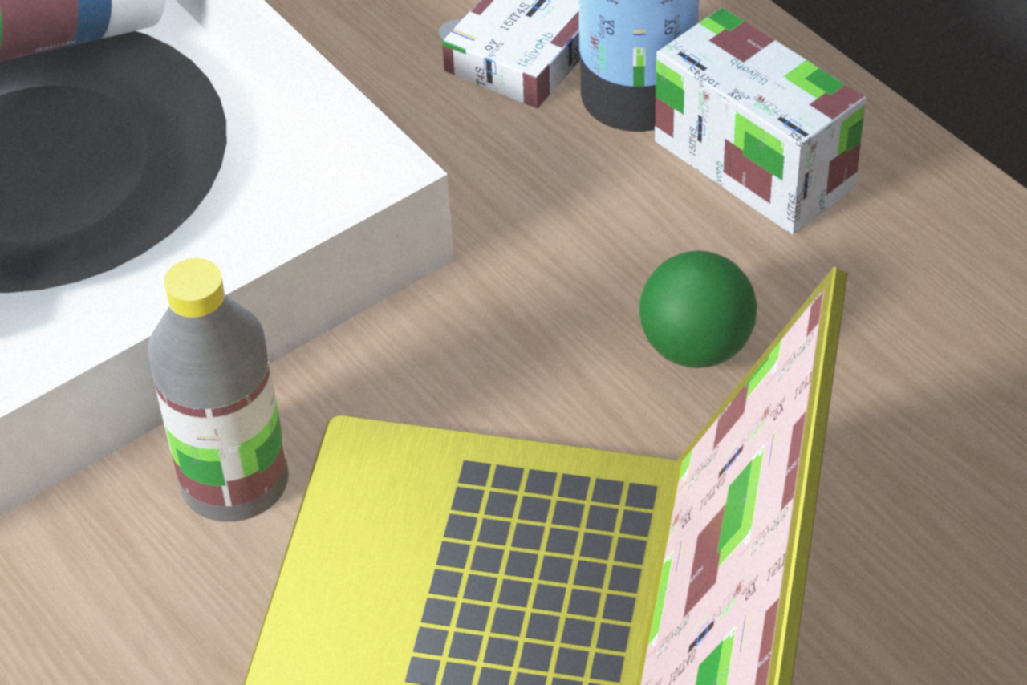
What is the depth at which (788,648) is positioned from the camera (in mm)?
986

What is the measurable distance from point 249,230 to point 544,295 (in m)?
0.19

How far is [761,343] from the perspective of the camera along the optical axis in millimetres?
1343

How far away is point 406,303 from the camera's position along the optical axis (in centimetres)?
137.3

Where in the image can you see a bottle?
[217,397]

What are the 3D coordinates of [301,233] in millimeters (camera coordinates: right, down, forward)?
(-133, -68, 1411)

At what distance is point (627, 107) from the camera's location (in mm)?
1450

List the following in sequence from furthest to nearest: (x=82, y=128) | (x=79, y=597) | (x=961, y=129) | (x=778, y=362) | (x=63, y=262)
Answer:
(x=961, y=129) → (x=82, y=128) → (x=63, y=262) → (x=79, y=597) → (x=778, y=362)

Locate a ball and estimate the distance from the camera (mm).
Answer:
[698, 309], 1282 mm

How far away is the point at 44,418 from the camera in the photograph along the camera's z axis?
1251 mm

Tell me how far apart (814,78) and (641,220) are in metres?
0.14

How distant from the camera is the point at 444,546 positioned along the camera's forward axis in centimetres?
123.7

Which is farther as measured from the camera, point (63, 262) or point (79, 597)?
point (63, 262)

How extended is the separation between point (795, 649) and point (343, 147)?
1.853ft

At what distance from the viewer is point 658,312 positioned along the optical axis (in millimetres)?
1292

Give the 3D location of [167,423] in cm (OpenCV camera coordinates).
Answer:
(-18.8, 4.4, 122.4)

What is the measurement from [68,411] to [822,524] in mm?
425

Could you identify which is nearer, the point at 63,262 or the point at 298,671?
the point at 298,671

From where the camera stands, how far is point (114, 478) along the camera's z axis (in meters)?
1.29
